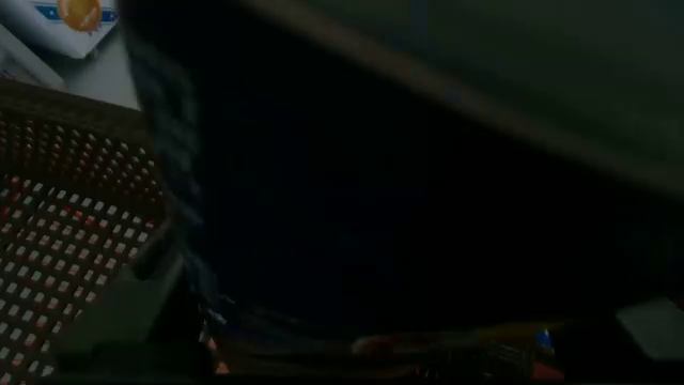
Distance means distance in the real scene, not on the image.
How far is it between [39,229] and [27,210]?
0.020m

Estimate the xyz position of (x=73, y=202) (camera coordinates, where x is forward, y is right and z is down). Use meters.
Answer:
(0.242, -0.188, 0.004)

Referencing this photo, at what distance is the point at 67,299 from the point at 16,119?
113 mm

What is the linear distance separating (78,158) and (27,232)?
80mm

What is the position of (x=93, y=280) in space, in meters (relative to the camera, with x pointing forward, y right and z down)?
(0.223, -0.160, 0.054)

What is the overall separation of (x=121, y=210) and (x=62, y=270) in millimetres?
51

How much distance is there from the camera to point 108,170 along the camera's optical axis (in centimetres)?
21.0

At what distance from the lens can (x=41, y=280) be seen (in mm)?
225

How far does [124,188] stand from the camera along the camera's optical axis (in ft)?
0.727

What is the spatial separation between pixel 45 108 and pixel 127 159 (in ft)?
0.175

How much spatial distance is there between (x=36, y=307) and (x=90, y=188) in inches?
3.16

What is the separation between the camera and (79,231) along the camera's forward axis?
238 millimetres

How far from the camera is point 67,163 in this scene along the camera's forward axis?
218 mm

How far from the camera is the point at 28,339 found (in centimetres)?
21.1

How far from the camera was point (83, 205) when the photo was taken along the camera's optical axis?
241 mm

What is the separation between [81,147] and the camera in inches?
7.93

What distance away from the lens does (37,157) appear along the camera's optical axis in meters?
0.223

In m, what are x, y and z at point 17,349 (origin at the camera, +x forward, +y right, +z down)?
(0.208, -0.195, 0.092)
